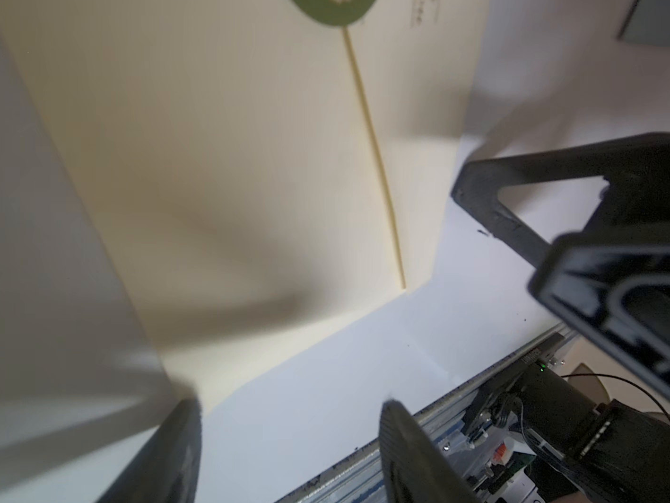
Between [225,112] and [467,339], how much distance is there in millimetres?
224

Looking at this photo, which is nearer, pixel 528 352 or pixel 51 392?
pixel 51 392

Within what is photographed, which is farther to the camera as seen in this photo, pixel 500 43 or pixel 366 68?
pixel 500 43

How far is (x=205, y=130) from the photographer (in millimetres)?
60

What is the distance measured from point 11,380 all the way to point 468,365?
0.280m

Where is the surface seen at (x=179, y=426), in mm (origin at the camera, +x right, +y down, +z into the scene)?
(-40, 42, 77)

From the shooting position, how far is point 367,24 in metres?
0.070

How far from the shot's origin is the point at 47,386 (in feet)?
0.216

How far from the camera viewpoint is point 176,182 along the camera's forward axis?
2.42 inches

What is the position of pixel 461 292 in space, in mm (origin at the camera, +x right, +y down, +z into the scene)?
(66, 20, 183)

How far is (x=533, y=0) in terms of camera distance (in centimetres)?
9.9

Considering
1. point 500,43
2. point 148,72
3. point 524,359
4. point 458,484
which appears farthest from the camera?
point 524,359

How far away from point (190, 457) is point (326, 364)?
0.210 ft

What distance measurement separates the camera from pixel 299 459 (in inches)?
6.58

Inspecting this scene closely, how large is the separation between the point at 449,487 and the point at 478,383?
0.285 metres

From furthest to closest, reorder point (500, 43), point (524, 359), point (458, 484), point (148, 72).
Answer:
point (524, 359), point (500, 43), point (458, 484), point (148, 72)

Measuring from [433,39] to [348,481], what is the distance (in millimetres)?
245

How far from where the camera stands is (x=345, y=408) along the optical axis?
170mm

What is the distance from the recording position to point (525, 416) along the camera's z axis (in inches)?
14.83

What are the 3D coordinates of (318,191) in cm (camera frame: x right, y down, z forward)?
(-0.5, -1.5, 8.6)

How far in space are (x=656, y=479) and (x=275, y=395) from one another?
14.43 inches

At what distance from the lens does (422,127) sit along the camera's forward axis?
97 mm
